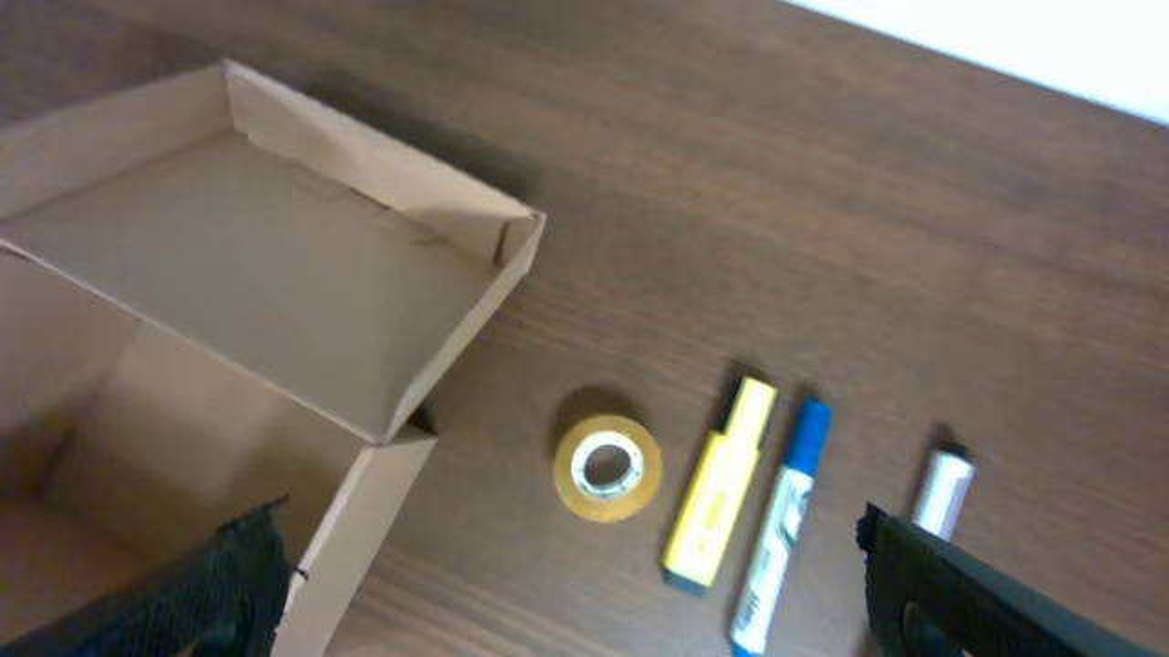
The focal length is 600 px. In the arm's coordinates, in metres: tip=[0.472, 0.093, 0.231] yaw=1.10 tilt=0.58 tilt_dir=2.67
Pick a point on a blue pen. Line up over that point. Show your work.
Blue pen: pixel (797, 473)
Spot straight below the gripper: (580, 456)
Offset right in the picture ≈ 0.114 m
Offset up in the picture ≈ -0.008 m
Picture right, in the arm's axes = (cos(yaw), sin(yaw)) = (cos(1.10), sin(1.10)) = (0.454, 0.891)
Picture up, in the arm's axes = (-sin(yaw), cos(yaw)) = (-0.891, 0.454)
Move = offset right × picture right + offset up × picture up = 0.114 × (0.454, 0.891) + (-0.008) × (-0.891, 0.454) = (0.059, 0.098) m
Goal = tip + move = (0.472, 0.093) + (0.059, 0.098) = (0.531, 0.191) m
Distance to move = √(0.059² + 0.098²) = 0.114 m
Already lined up (within 0.02 m)? 0.114 ≥ 0.02, so no
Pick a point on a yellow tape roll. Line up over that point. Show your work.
Yellow tape roll: pixel (610, 500)
Spot straight below the gripper: (580, 456)
Offset right in the picture ≈ 0.016 m
Offset up in the picture ≈ -0.022 m
Picture right, in the arm's axes = (cos(yaw), sin(yaw)) = (cos(1.10), sin(1.10)) = (0.454, 0.891)
Picture up, in the arm's axes = (-sin(yaw), cos(yaw)) = (-0.891, 0.454)
Move = offset right × picture right + offset up × picture up = 0.016 × (0.454, 0.891) + (-0.022) × (-0.891, 0.454) = (0.027, 0.004) m
Goal = tip + move = (0.472, 0.093) + (0.027, 0.004) = (0.499, 0.097) m
Distance to move = √(0.027² + 0.004²) = 0.027 m
Already lined up (within 0.02 m)? 0.027 ≥ 0.02, so no
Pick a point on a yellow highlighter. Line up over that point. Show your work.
Yellow highlighter: pixel (727, 462)
Spot straight below the gripper: (580, 456)
Offset right in the picture ≈ 0.077 m
Offset up in the picture ≈ -0.002 m
Picture right, in the arm's axes = (cos(yaw), sin(yaw)) = (cos(1.10), sin(1.10)) = (0.454, 0.891)
Picture up, in the arm's axes = (-sin(yaw), cos(yaw)) = (-0.891, 0.454)
Move = offset right × picture right + offset up × picture up = 0.077 × (0.454, 0.891) + (-0.002) × (-0.891, 0.454) = (0.037, 0.068) m
Goal = tip + move = (0.472, 0.093) + (0.037, 0.068) = (0.509, 0.161) m
Distance to move = √(0.037² + 0.068²) = 0.077 m
Already lined up (within 0.02 m)? 0.077 ≥ 0.02, so no
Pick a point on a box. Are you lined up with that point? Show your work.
Box: pixel (262, 267)
Spot straight below the gripper: (580, 456)
Offset right in the picture ≈ -0.149 m
Offset up in the picture ≈ 0.088 m
Picture right, in the arm's axes = (cos(yaw), sin(yaw)) = (cos(1.10), sin(1.10)) = (0.454, 0.891)
Picture up, in the arm's axes = (-sin(yaw), cos(yaw)) = (-0.891, 0.454)
Move = offset right × picture right + offset up × picture up = -0.149 × (0.454, 0.891) + 0.088 × (-0.891, 0.454) = (-0.146, -0.093) m
Goal = tip + move = (0.472, 0.093) + (-0.146, -0.093) = (0.326, 0.000) m
Distance to move = √((-0.146)² + (-0.093)²) = 0.173 m
Lined up (within 0.02 m)? 0.173 ≥ 0.02, so no
